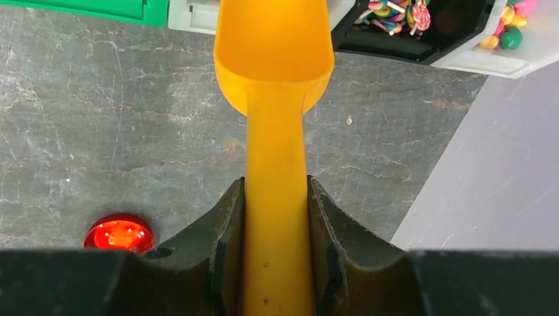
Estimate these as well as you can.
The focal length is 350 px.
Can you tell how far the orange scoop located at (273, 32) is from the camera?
0.159 metres
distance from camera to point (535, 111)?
0.383 metres
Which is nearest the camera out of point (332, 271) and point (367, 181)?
point (332, 271)
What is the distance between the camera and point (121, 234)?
0.342 metres
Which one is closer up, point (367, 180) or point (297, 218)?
point (297, 218)
